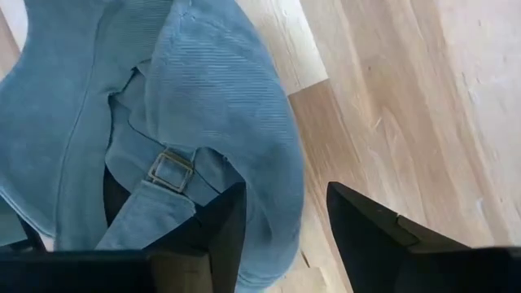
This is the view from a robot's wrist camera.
To bring the tool in line with the buckle at 170,170, nudge it left.
